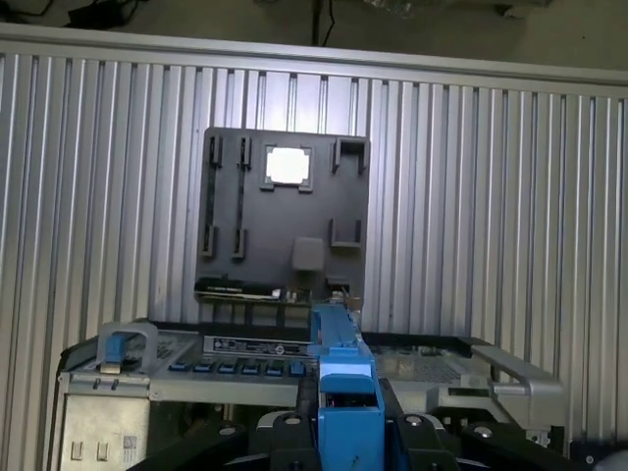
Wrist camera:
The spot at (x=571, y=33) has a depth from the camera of 1423 mm.
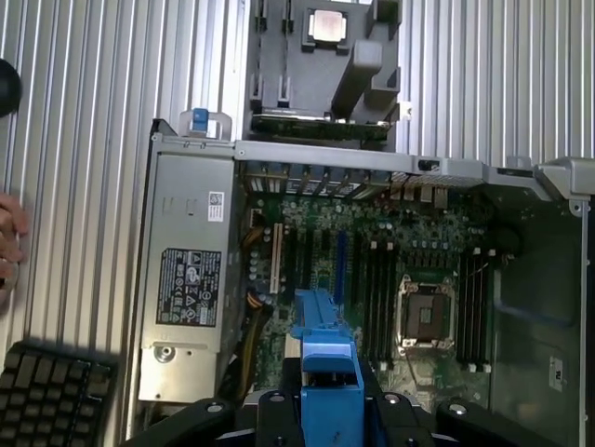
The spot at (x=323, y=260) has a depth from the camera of 464 mm.
